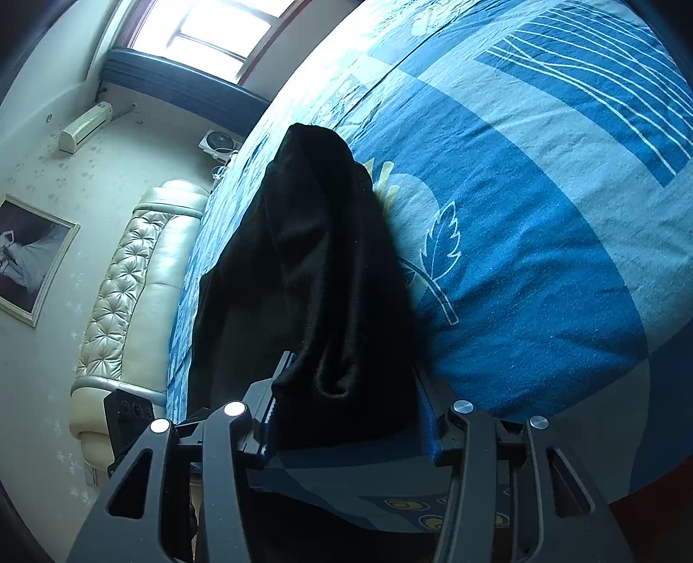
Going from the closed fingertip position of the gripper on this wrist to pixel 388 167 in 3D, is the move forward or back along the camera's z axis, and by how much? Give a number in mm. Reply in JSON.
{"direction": "forward", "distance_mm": 35}

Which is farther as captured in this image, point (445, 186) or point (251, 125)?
point (251, 125)

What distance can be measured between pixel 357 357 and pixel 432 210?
8.0cm

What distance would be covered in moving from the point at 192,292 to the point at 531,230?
111.7 cm

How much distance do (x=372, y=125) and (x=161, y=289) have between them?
144.6 cm

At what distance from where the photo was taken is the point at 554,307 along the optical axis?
0.227ft

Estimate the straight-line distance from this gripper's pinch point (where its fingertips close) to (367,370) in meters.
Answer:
0.034

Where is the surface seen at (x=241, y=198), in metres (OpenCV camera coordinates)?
(-0.288, -0.238, 0.625)

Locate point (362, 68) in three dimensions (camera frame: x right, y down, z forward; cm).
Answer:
(1.6, -32.6, 29.2)

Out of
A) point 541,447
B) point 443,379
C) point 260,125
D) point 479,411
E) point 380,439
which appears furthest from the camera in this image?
point 260,125

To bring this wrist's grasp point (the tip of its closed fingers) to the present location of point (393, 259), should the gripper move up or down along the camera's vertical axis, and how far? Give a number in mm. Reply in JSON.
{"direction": "up", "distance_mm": 51}

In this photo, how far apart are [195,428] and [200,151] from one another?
310.0 centimetres

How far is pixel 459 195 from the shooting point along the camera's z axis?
0.114 meters

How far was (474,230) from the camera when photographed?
0.103 m

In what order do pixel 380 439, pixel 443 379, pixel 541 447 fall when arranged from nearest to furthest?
pixel 541 447 < pixel 443 379 < pixel 380 439

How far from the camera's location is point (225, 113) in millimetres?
2229

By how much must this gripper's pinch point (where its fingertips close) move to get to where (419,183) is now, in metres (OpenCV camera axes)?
(0.037, -0.096, 0.008)

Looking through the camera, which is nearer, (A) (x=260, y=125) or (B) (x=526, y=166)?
(B) (x=526, y=166)

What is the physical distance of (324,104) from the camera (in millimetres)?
360

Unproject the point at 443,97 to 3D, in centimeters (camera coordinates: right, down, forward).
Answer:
(6.2, -13.0, 13.8)

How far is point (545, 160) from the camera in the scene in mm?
79

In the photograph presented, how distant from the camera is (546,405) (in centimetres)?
6.4

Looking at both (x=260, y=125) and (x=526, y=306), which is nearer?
(x=526, y=306)

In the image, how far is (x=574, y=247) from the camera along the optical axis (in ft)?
0.216

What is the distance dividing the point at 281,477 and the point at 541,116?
295mm

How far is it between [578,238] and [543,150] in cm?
4.5

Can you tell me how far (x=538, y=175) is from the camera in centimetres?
8.1
